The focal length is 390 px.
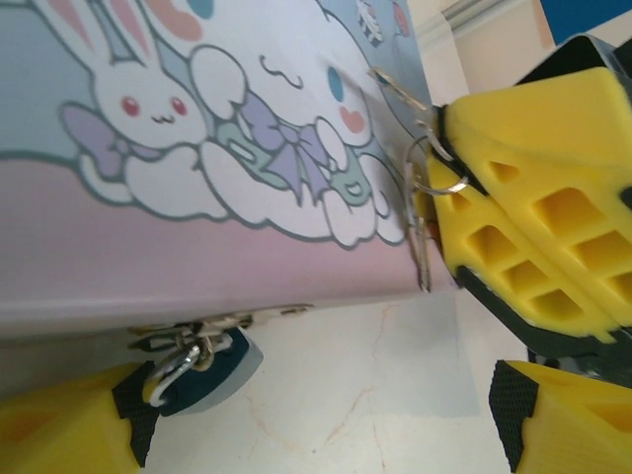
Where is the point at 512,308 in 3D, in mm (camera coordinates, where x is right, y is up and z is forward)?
(53, -19, 104)

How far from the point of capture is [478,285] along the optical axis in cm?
10.3

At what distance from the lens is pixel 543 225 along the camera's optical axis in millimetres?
82

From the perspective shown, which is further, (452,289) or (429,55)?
(429,55)

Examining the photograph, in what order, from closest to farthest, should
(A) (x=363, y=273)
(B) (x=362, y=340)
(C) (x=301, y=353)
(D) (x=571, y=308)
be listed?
(A) (x=363, y=273) → (D) (x=571, y=308) → (C) (x=301, y=353) → (B) (x=362, y=340)

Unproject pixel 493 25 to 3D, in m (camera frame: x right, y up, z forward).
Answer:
(0.295, 0.353, 0.642)

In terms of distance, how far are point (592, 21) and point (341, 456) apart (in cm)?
69.3

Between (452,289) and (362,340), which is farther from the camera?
(362,340)

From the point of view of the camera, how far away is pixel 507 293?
100 mm

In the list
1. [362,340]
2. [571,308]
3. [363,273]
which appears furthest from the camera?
[362,340]

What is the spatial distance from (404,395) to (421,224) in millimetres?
153

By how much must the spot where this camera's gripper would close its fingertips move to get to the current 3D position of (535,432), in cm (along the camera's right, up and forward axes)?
(4.2, -0.4, -1.8)

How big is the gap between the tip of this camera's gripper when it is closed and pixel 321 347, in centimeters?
7.8

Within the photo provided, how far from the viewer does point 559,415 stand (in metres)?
0.068

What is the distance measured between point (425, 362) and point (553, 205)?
18.3 centimetres

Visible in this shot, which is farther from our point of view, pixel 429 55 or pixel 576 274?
pixel 429 55

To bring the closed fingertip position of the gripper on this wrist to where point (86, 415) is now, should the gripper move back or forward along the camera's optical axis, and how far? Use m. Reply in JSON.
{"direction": "back", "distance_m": 0.026}

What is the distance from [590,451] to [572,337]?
0.046 m

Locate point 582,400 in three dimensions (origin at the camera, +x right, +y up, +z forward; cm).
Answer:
(4.8, -3.0, 7.0)

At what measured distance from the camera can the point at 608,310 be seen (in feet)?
0.294

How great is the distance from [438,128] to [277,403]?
0.111 metres

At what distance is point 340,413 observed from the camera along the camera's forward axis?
0.168 metres

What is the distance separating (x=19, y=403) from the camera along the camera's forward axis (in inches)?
2.84

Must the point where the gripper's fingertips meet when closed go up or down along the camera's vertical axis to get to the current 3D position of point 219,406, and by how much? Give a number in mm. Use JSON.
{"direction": "down", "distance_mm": 20}

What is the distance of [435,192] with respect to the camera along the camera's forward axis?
0.292 ft

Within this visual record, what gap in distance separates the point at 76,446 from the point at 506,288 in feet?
0.321

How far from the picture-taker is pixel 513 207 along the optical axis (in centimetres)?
8.4
